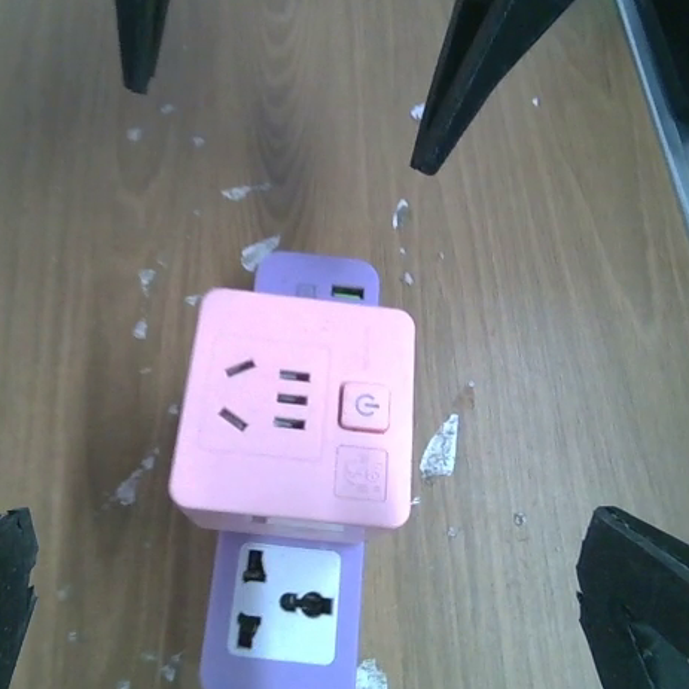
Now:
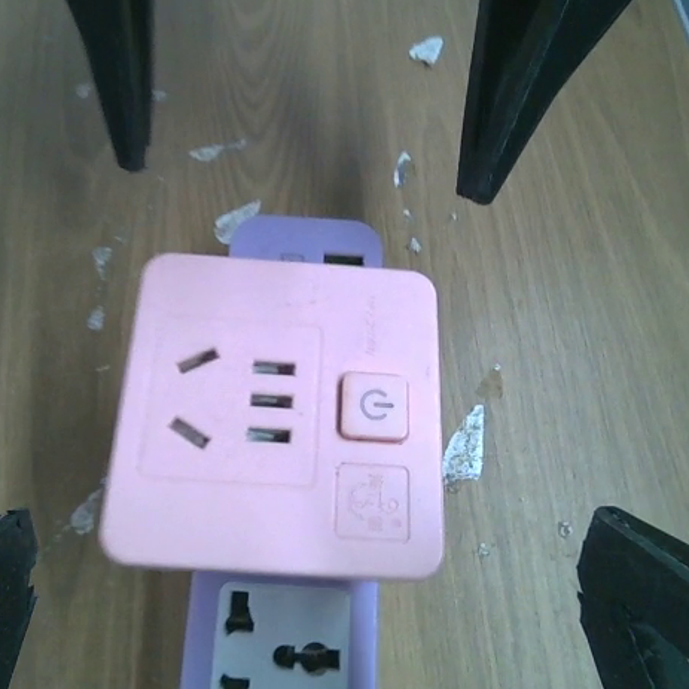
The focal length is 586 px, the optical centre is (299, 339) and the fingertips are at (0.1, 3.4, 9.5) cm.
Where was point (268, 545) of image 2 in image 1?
[286, 498]
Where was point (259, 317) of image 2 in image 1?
[285, 338]
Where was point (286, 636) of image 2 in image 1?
[291, 585]
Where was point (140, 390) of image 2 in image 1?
[198, 388]
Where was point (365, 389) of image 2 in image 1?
[359, 393]
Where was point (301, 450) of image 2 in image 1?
[312, 434]
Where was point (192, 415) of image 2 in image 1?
[235, 407]
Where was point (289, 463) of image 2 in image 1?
[302, 443]
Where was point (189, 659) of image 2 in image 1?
[214, 601]
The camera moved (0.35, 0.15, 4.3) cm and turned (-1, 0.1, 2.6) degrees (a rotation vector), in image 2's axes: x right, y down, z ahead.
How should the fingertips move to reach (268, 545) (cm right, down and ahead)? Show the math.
Same point in image 1: (286, 498)
Lens distortion: small
Corrected for the turn = (286, 498) rotated by (1, -0.1, -2.6) degrees = (292, 488)
Parallax in y = 488 - 545 = -57 px
Pixels from centre = 488 - 339 = 149 px
Depth = (focal length * move down - pixels from centre * move ahead) / parallax = (586 * 0.15 - 149 * 4.3) / (-57) = (87.9 - 640.7) / (-57) = -552.8 / (-57) = 9.7 cm
Right of the camera = (x - centre x) * depth / focal length = (268 - 299) * 9.7 / 586 = -0.5 cm
Down from the camera = (y - centre y) * depth / focal length = (545 - 339) * 9.7 / 586 = 3.4 cm
Offset = (right, down, depth) - fingertips = (-0.5, 3.4, 9.7) - (0.1, 3.4, 9.5) = (-0.6, 0.0, 0.2) cm
Between the fingers? yes
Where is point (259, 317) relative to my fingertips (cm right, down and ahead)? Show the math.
Same point in image 1: (285, 338)
Lens distortion: small
Corrected for the turn = (285, 338) rotated by (1, -0.1, -2.6) degrees = (284, 328)
Parallax in x = 284 - 259 = 25 px
Pixels from centre = 284 - 299 = -15 px
Depth = (focal length * move right - pixels from centre * move ahead) / parallax = (586 * 0.35 - (-15) * 4.3) / 25 = (205.1 - (-64.5)) / 25 = 269.6 / 25 = 10.8 cm
Right of the camera = (x - centre x) * depth / focal length = (259 - 299) * 10.8 / 586 = -0.7 cm
Down from the camera = (y - centre y) * depth / focal length = (317 - 339) * 10.8 / 586 = -0.4 cm
Offset = (right, down, depth) - fingertips = (-0.7, -0.4, 10.8) - (0.1, 3.4, 9.5) = (-0.8, -3.8, 1.3) cm
Between the fingers? no
